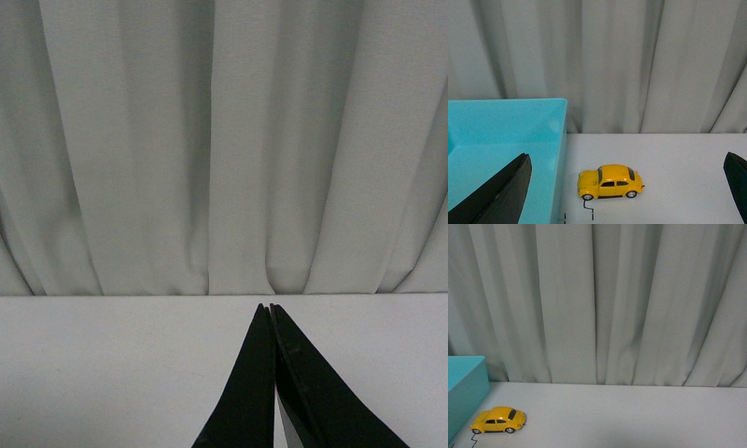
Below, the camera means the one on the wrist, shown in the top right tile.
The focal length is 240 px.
Question: How far away from the viewer does the squiggle at column 592, row 217 sit? Roughly is fine. Answer in a sentence.
Answer: In this image, the depth of the squiggle at column 592, row 217 is roughly 36 centimetres.

Question: How far away from the viewer does the short dash at column 564, row 218 sit? Roughly is fine. Answer in a sentence.
Answer: In this image, the depth of the short dash at column 564, row 218 is roughly 36 centimetres.

Question: How far away from the viewer does the spot at column 693, row 189 sit? Roughly is fine. Answer in a sentence.
Answer: In this image, the depth of the spot at column 693, row 189 is roughly 41 centimetres.

Question: How far away from the viewer does the spot at column 591, row 73 sit? Roughly is fine. Answer in a sentence.
Answer: In this image, the depth of the spot at column 591, row 73 is roughly 44 centimetres.

Question: How far away from the viewer does the spot at column 496, row 105 sit? Roughly is fine. Answer in a sentence.
Answer: In this image, the depth of the spot at column 496, row 105 is roughly 44 centimetres.

Question: How far away from the viewer does the spot at column 534, row 105 sit? Roughly is fine. Answer in a sentence.
Answer: In this image, the depth of the spot at column 534, row 105 is roughly 44 centimetres.

Question: Check whether the distance from the camera to the spot at column 745, row 41 exceeds 20 centimetres. Answer yes or no.
Answer: yes

